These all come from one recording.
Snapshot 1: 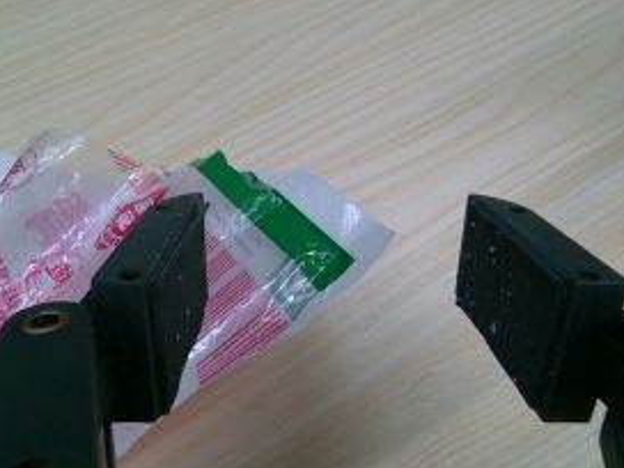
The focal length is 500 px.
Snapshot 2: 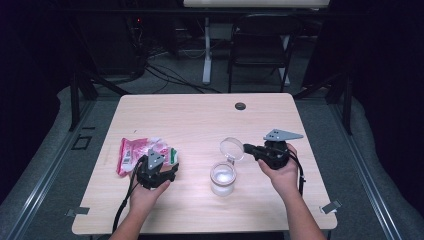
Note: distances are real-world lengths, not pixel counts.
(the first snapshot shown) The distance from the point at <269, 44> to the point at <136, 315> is 23 cm.
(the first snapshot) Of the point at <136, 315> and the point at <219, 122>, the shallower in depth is the point at <136, 315>.
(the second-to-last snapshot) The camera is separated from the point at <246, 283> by 13 cm.
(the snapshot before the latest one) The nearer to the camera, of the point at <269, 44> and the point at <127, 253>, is the point at <127, 253>.
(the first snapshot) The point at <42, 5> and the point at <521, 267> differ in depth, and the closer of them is the point at <521, 267>.
